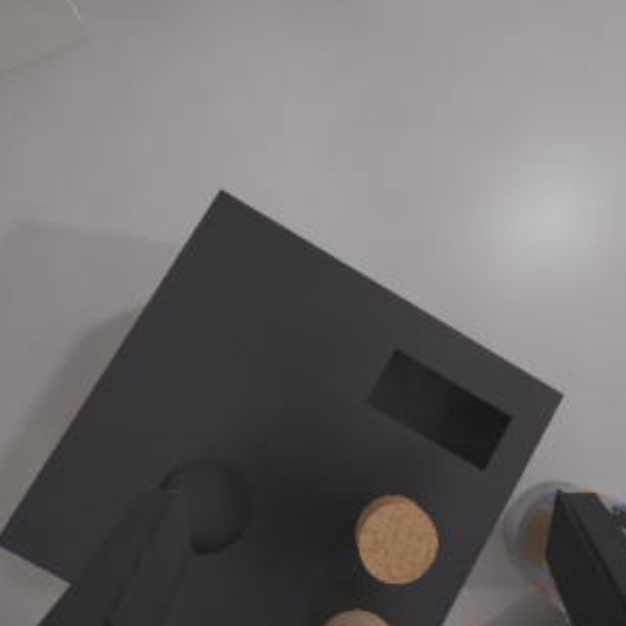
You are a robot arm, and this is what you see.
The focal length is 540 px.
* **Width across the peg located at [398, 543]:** 0.022 metres
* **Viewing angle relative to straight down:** 8 degrees
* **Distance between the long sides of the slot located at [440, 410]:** 0.019 metres
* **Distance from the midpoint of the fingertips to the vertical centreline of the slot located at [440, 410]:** 0.034 metres
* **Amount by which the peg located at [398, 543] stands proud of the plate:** 0.011 metres
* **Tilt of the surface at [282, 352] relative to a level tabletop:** 0 degrees
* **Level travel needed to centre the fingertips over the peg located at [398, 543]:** 0.022 metres
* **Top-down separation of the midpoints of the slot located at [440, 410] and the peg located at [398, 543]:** 0.040 metres
